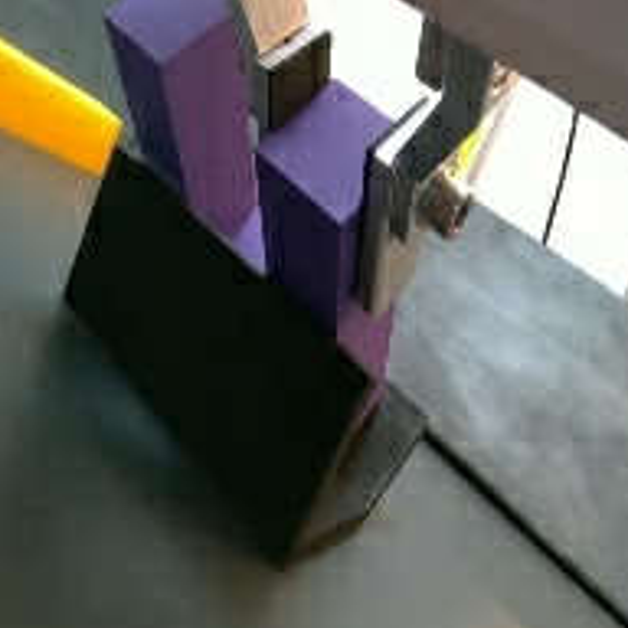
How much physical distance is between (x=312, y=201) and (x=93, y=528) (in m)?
0.075

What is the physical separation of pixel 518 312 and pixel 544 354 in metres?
0.035

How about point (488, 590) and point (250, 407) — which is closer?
point (250, 407)

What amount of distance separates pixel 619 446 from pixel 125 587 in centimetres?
35.2

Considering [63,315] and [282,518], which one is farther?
[63,315]

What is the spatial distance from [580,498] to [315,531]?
25.2 cm

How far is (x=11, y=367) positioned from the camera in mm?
139

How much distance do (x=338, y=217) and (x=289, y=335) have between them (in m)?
0.035

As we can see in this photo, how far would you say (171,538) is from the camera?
0.406ft

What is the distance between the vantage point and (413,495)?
0.258 metres

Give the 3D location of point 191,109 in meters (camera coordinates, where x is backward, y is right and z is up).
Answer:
(-0.163, -0.039, 0.049)

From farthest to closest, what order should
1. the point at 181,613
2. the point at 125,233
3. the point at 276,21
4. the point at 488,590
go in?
1. the point at 488,590
2. the point at 125,233
3. the point at 276,21
4. the point at 181,613

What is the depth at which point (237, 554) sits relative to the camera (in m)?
0.134

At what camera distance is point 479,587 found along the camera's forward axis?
0.708ft

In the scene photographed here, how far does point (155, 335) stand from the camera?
0.170 metres

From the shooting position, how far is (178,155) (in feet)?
0.549

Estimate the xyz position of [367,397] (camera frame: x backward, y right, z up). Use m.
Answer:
(-0.137, 0.014, -0.017)

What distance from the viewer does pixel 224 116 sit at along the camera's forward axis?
0.175 metres

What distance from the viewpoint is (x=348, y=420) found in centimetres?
13.6

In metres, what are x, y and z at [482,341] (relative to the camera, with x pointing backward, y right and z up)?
(-0.398, 0.130, -0.016)

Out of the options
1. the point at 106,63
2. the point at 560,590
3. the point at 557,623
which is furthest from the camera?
the point at 106,63

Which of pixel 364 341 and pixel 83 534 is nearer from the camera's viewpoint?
pixel 83 534

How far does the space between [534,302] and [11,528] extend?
0.404 metres
